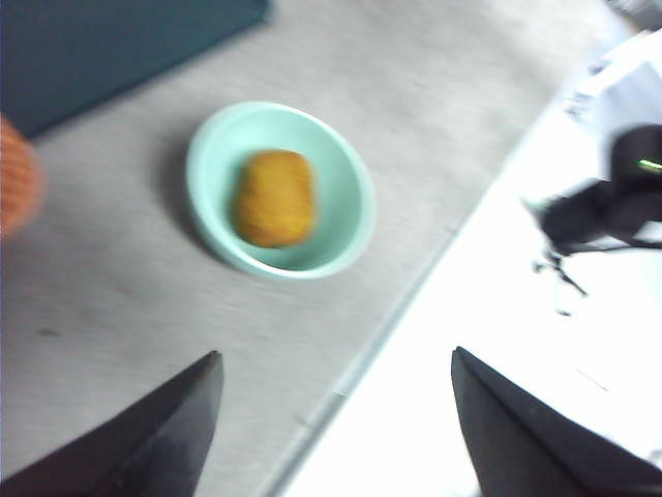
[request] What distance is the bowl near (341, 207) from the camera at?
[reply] 13.2 inches
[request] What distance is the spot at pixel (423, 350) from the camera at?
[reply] 14.7 inches
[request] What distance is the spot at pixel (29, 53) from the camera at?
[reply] 11.8 inches
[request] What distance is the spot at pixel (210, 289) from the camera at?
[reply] 12.1 inches
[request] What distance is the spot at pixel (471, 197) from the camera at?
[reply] 18.3 inches
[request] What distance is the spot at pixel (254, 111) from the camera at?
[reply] 12.2 inches
